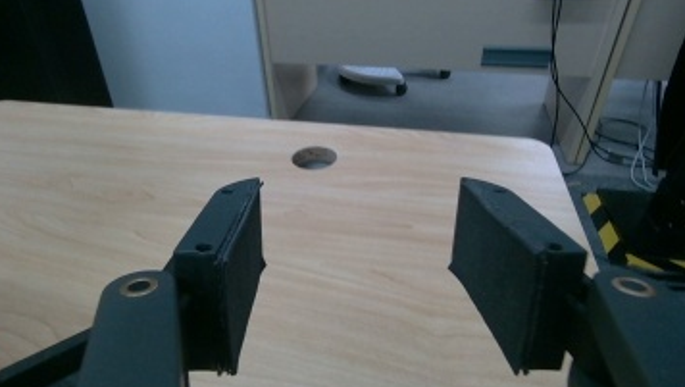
how far away is point (x=4, y=51) from the camera in this shot
(Unit: centimeters)
Answer:
130 cm
What's the distance to point (x=514, y=14) from the camera position in centimeters?
Answer:
128 cm
Verify: point (x=612, y=120) has smaller depth from the camera than point (x=306, y=25).
Answer:
No
how far away is point (x=624, y=18) from the camera in this shot
(Unit: centimeters)
Answer:
121 cm
Which object, point (x=202, y=305) or point (x=270, y=309), has more distance to the camera?
Answer:
Point (x=270, y=309)
